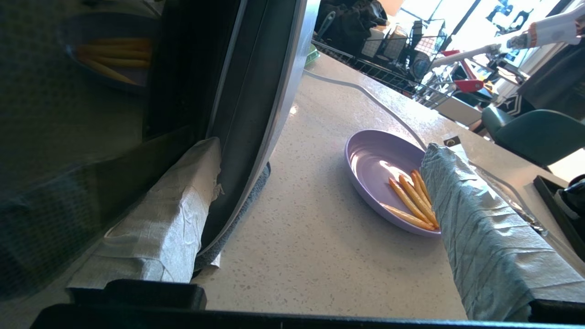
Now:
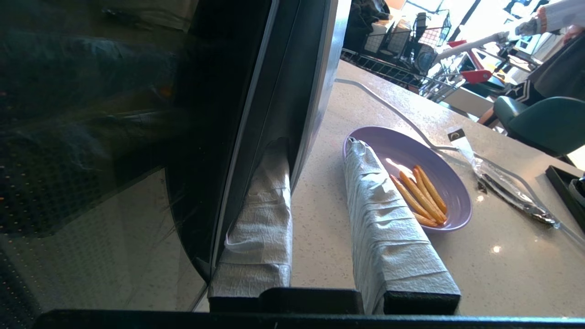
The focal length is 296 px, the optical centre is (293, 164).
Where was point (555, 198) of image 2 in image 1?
[542, 206]
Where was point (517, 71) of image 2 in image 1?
[504, 83]
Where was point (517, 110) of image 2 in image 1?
[504, 121]
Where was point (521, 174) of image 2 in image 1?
[510, 182]
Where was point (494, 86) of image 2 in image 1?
[482, 96]
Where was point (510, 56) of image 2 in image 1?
[499, 68]
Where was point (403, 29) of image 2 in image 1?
[400, 36]
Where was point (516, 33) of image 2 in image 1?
[508, 46]
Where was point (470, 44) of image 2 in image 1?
[463, 54]
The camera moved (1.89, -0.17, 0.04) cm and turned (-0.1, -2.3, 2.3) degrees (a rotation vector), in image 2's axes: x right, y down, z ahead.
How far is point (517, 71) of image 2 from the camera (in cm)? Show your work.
Match in image 1: (504, 83)
Lens distortion: small
Corrected for the turn = (504, 83) rotated by (0.1, 2.3, -2.3) degrees = (519, 71)
Parallax in x = 519 - 517 = 2 px, too small to triangulate
Depth by eye ≈ 220.1 cm
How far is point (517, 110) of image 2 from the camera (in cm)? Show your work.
Match in image 1: (504, 121)
Lens distortion: small
Corrected for the turn = (504, 121) rotated by (0.1, 2.3, -2.3) degrees = (521, 110)
Parallax in x = 521 - 517 = 4 px, too small to triangulate
Depth by eye ≈ 171.7 cm
